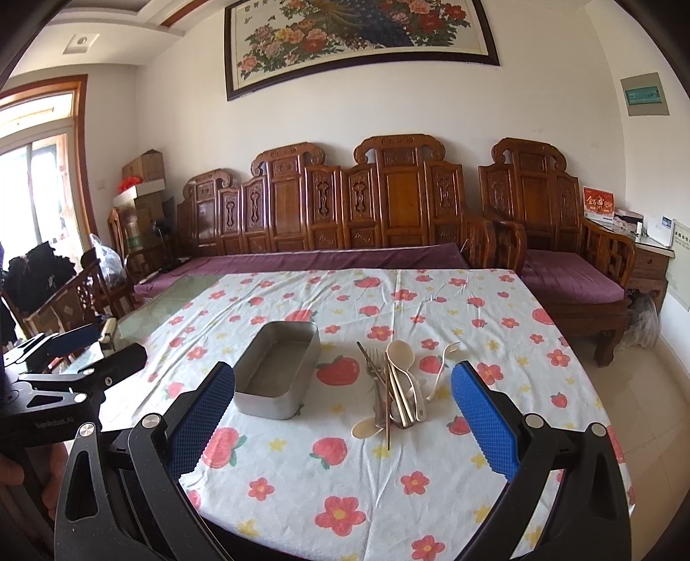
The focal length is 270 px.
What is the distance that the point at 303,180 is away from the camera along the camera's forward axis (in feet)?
4.94

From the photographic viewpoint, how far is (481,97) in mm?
1075

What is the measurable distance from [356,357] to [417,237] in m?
1.08

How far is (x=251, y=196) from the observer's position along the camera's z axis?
162.5cm

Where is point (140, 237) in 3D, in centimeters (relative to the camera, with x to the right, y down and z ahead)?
(-155.4, -40.8, 157.2)

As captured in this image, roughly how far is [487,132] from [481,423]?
1.64 meters

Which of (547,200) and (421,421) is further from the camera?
(547,200)

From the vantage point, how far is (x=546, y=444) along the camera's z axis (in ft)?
0.17

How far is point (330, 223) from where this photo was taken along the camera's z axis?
152.4 cm

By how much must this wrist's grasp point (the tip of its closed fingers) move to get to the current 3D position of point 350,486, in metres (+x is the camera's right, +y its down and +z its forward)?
(0.007, 0.205, 0.136)

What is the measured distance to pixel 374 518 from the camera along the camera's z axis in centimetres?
22.0

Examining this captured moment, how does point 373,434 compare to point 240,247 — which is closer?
point 373,434

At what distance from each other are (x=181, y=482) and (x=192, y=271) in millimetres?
1516

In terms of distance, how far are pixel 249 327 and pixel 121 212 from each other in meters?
1.94

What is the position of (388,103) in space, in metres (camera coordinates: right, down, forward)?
(0.259, -1.086, 1.244)

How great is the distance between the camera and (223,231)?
1.74 metres

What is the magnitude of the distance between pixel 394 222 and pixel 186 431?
57.62 inches

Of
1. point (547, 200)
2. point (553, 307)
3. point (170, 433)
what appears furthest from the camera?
point (547, 200)

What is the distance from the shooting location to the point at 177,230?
1858 millimetres

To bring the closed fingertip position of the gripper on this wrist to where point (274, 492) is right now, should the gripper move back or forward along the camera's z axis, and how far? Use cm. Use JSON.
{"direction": "forward", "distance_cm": 13.0}

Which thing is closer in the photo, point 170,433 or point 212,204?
point 170,433

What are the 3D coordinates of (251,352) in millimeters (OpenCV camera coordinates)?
(-175, 117, 477)

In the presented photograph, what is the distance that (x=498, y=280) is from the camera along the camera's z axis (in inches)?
27.92

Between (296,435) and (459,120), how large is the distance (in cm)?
162.2

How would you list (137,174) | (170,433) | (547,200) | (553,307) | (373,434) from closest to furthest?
(170,433)
(373,434)
(553,307)
(547,200)
(137,174)

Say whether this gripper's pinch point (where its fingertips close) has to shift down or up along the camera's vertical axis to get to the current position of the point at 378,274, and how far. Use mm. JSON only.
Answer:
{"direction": "up", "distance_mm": 91}

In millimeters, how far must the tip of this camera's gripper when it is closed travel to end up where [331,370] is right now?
359
